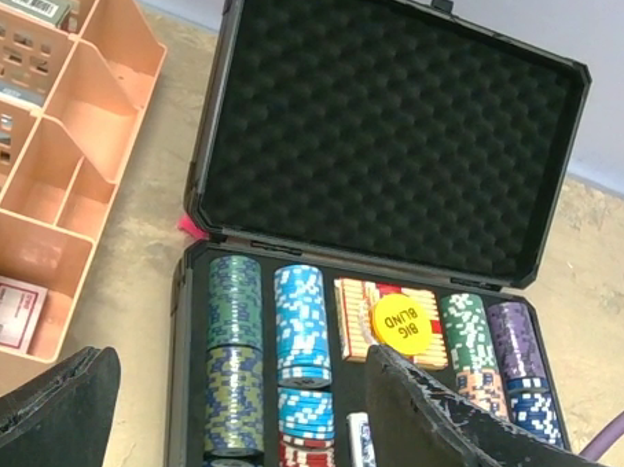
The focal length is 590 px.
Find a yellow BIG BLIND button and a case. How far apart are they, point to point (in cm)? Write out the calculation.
Yellow BIG BLIND button: pixel (400, 323), depth ~ 44.5 cm
Case: pixel (388, 124), depth ~ 49.3 cm
Gap in the image plane ~ 16.1 cm
Depth gap = 49.3 - 44.5 = 4.8 cm
Distance = sqrt(gap in the image plane**2 + depth gap**2) = sqrt(16.1**2 + 4.8**2) = 16.8 cm
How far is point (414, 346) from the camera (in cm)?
43.9
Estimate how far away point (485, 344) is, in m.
0.477
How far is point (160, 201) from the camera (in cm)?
50.3
